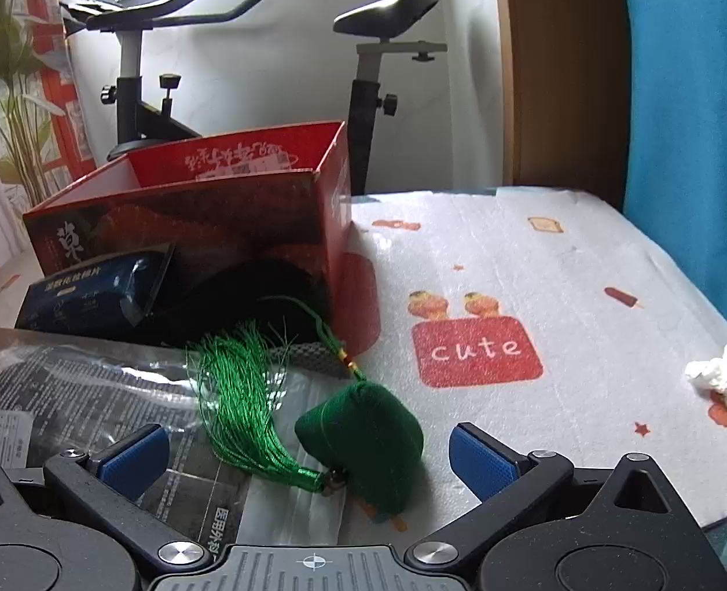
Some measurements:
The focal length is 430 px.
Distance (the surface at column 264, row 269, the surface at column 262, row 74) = 1.054 metres
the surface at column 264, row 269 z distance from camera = 0.306 metres
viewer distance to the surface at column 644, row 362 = 0.289 metres
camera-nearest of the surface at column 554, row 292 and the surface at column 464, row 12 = the surface at column 554, row 292
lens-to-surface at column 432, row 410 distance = 0.272 metres
